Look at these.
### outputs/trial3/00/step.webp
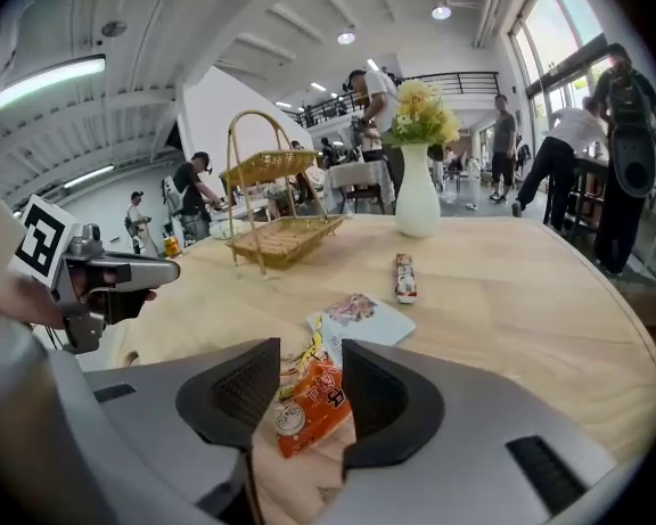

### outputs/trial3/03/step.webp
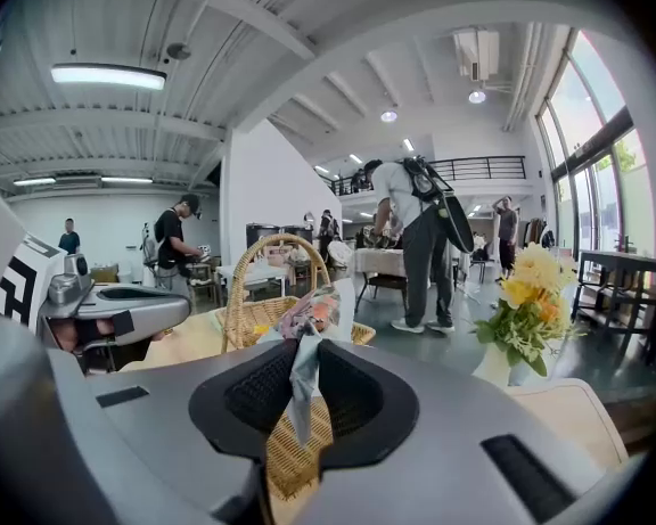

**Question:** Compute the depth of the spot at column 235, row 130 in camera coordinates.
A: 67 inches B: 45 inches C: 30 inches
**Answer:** A

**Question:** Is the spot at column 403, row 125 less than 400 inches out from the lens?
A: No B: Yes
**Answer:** B

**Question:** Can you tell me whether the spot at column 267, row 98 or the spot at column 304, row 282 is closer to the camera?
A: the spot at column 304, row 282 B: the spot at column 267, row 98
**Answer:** B

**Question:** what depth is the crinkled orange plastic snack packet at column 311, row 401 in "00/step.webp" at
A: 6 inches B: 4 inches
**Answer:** B

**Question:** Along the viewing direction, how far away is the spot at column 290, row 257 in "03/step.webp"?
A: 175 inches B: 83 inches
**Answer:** B

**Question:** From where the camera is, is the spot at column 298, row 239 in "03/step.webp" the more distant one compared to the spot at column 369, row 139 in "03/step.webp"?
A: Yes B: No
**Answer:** B

